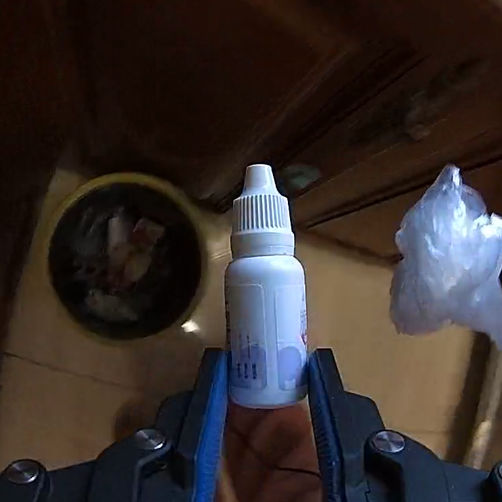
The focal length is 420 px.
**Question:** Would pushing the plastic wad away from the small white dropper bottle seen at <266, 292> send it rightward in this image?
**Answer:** yes

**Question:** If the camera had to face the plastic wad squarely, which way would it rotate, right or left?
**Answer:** right

